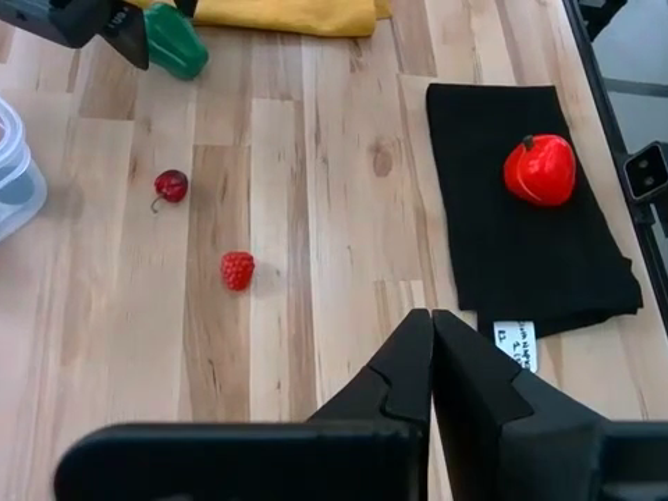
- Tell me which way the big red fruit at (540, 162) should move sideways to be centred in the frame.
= left
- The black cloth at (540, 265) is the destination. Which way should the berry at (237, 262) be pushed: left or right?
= right
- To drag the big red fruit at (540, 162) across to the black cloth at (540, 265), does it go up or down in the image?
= down
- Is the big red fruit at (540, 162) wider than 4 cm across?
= yes
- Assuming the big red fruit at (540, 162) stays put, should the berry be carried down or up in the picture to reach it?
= up
